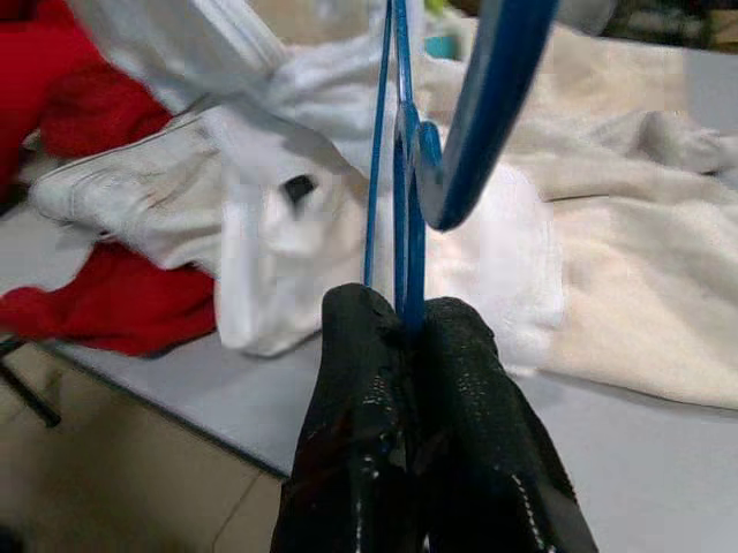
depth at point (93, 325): 23.7 cm
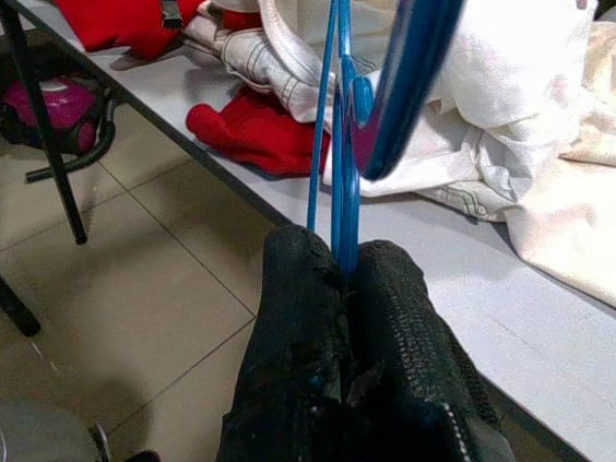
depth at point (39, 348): 96.5 cm
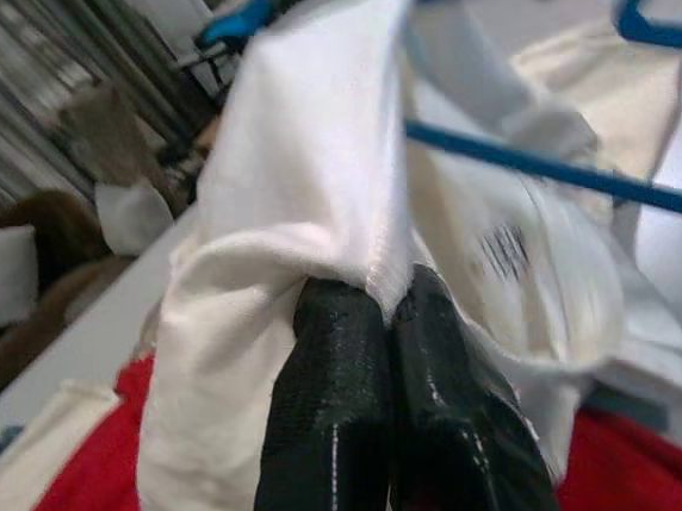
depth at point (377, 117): 10.1 cm
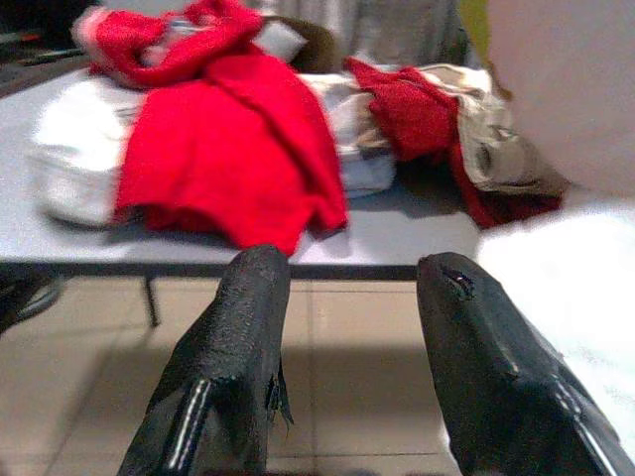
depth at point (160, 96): 33.2 cm
